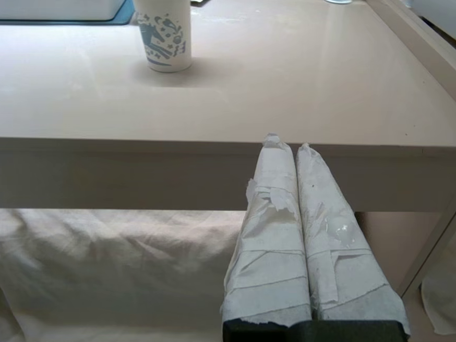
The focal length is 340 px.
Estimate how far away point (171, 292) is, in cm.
64.5
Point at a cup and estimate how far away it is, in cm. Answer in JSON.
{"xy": [171, 26], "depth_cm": 37.4}
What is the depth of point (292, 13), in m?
0.617
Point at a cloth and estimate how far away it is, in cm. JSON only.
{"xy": [99, 279], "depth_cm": 63.6}
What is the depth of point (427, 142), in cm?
32.9
